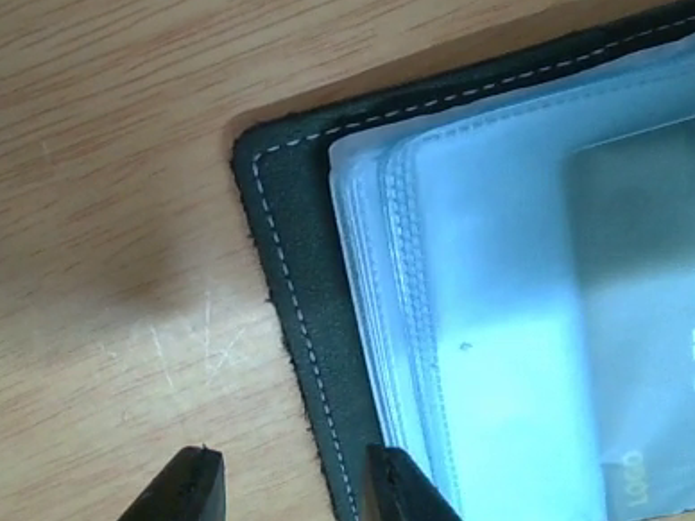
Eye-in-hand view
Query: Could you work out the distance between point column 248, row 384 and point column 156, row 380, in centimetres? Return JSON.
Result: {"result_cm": 1.6}
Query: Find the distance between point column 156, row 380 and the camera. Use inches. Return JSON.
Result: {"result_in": 4.5}
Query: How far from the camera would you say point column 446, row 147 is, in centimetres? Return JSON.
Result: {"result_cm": 10.5}
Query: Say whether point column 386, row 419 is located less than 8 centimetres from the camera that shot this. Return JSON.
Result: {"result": false}
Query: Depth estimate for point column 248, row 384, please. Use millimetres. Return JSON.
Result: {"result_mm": 121}
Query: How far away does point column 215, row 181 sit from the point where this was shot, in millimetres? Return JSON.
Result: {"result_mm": 102}
